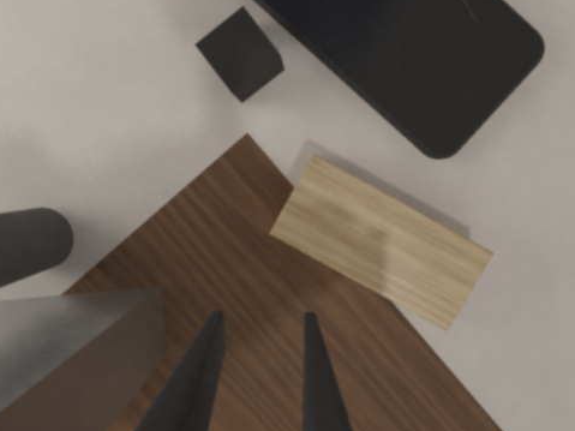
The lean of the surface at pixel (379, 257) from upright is 90°.
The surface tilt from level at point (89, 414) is 90°.
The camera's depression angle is 83°.
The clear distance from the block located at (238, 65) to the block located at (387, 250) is 1.5 in.
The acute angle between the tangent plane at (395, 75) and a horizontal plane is 0°.
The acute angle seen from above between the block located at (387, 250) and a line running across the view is 29°.
